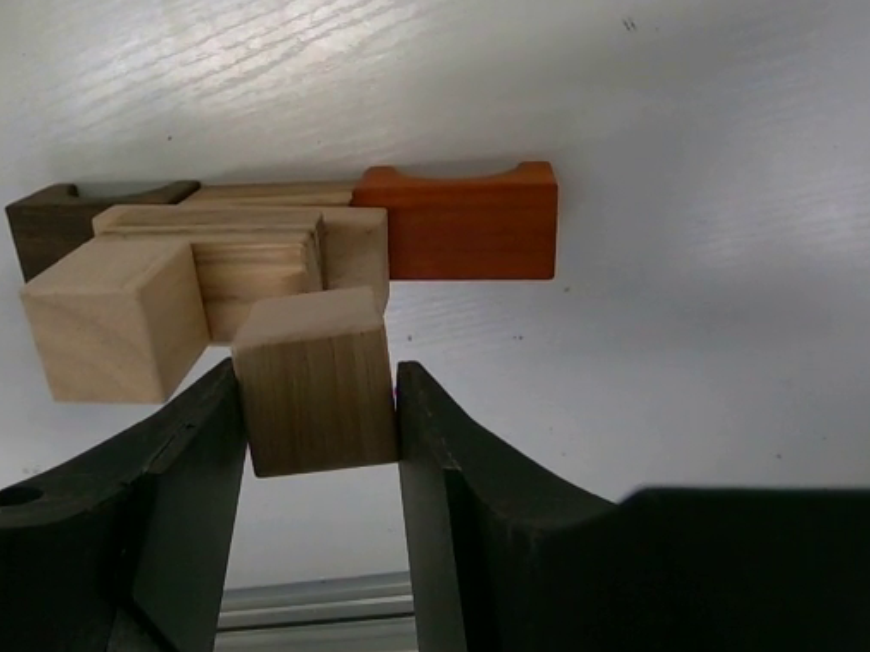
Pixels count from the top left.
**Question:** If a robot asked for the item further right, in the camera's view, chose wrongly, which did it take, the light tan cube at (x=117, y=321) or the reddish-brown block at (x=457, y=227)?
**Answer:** The light tan cube

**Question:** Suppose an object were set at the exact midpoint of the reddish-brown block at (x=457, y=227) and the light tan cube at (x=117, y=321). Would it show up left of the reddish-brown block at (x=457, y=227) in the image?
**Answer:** Yes

